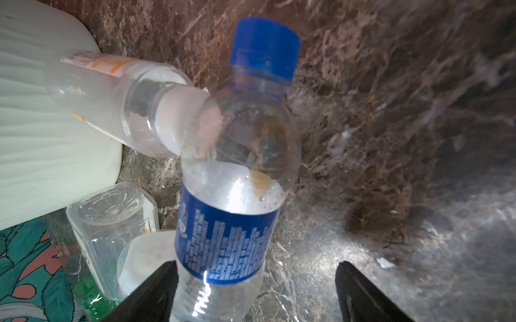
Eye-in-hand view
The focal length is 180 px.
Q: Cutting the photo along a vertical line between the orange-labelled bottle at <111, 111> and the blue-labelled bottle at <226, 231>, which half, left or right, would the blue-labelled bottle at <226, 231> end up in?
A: right
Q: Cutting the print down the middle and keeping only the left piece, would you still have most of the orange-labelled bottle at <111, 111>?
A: yes
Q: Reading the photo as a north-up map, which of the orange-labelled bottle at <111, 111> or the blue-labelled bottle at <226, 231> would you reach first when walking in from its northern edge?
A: the orange-labelled bottle
